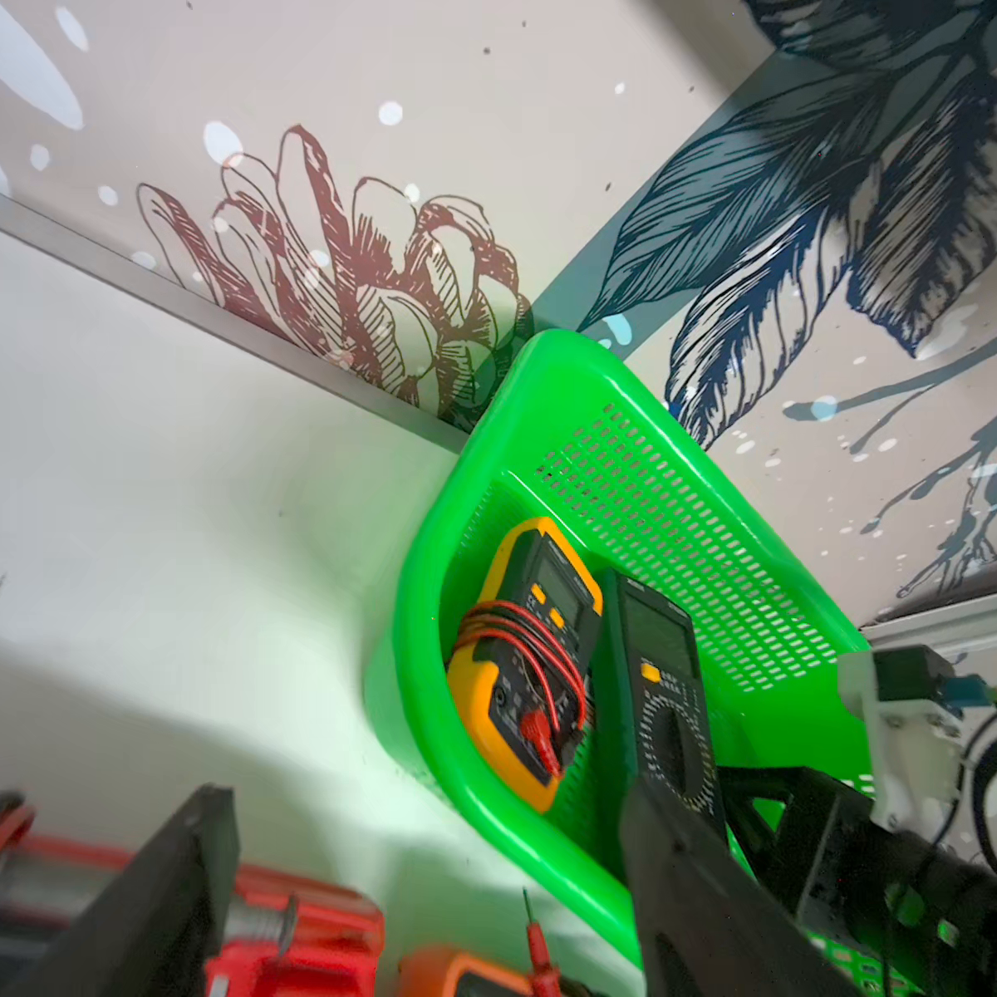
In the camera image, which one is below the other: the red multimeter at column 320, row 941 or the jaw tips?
The red multimeter at column 320, row 941 appears below the jaw tips in the camera image.

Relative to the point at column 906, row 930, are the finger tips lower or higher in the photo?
The finger tips are higher in the photo.

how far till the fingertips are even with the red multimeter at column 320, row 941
30 millimetres forward.

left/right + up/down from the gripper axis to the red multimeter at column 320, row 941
Go 34 millimetres to the left and 103 millimetres down.

